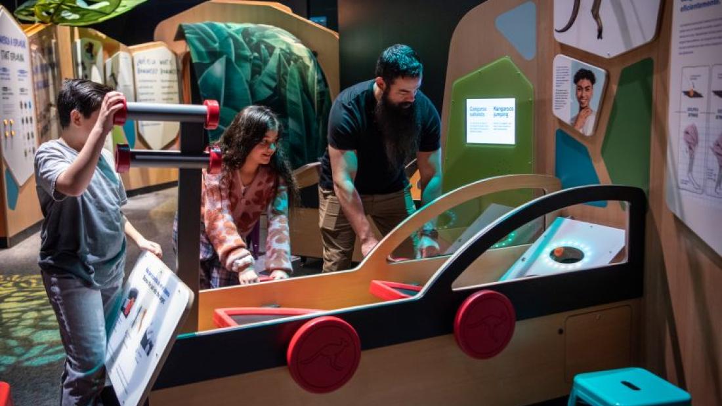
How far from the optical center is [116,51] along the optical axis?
27.4 ft

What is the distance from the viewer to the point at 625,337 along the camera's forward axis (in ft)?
7.63

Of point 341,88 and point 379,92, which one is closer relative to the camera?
point 379,92

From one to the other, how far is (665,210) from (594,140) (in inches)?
18.6

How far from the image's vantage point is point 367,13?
4.52m

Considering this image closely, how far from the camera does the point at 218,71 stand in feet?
17.0

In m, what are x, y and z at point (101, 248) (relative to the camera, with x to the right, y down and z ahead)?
(-0.79, 0.14, 1.98)

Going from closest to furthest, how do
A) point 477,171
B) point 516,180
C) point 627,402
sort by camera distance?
point 627,402 → point 516,180 → point 477,171

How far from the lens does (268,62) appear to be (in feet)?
17.3

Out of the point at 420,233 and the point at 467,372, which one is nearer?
the point at 467,372

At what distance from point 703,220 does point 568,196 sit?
1.35 feet

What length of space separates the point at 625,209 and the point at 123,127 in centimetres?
744

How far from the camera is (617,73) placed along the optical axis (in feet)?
8.04

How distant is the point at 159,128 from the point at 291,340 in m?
8.35

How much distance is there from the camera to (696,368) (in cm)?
215

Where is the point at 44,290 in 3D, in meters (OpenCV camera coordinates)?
(-2.16, 0.60, 4.44)

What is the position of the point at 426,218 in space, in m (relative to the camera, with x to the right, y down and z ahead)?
(0.26, 0.06, 2.54)

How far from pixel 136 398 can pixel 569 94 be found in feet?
7.04

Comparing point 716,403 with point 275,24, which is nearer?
point 716,403

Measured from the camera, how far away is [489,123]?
349cm

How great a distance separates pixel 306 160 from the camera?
17.3ft

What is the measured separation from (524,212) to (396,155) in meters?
1.00

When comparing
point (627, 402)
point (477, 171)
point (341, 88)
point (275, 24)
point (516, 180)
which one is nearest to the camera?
point (627, 402)
